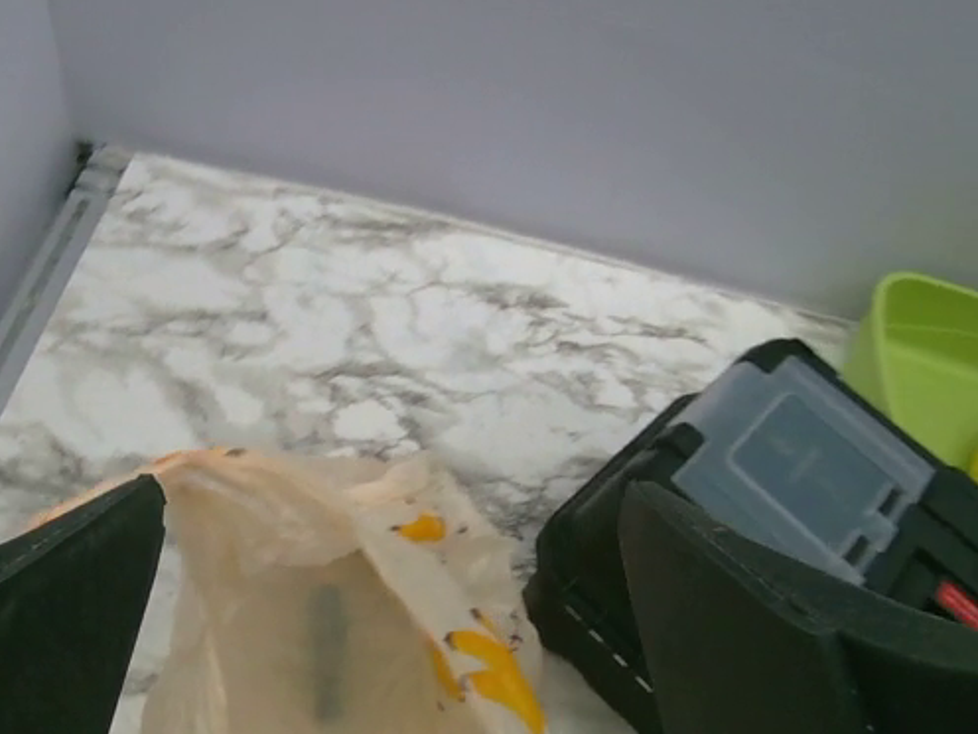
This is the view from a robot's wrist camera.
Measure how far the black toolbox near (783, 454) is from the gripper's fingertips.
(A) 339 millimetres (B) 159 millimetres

A

